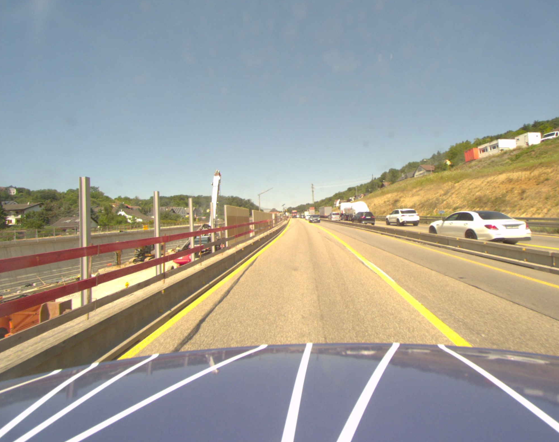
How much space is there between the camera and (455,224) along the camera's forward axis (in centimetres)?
1075

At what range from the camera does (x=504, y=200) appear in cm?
2204

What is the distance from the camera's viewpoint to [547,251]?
845 cm

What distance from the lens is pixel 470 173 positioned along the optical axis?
118 feet

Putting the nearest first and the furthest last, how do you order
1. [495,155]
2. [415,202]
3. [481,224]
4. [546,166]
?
[481,224] < [546,166] < [415,202] < [495,155]

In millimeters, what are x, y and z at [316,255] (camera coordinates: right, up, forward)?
(1511, -1354, 9904)

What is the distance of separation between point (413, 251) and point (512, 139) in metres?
59.5

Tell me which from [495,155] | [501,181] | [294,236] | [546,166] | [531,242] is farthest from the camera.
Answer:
[495,155]

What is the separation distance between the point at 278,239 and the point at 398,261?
1011 centimetres

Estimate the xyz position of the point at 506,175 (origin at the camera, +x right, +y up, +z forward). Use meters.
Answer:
(26.41, 5.26, 26.62)

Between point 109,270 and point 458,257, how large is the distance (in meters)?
32.6

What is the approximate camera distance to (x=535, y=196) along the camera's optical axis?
19364 millimetres

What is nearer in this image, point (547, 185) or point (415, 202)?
point (547, 185)

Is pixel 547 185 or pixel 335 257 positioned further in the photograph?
pixel 547 185

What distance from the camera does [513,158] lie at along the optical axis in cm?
3757

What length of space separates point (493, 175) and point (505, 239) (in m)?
28.9

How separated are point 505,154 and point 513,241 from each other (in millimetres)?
47454

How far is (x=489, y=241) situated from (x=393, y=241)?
15.5ft

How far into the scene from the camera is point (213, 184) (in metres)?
47.6

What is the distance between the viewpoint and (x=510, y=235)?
26.3 feet

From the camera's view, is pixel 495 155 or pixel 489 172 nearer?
pixel 489 172

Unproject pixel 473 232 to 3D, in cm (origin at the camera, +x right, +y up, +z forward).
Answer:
(791, -47, 954)

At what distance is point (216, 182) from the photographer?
46924mm
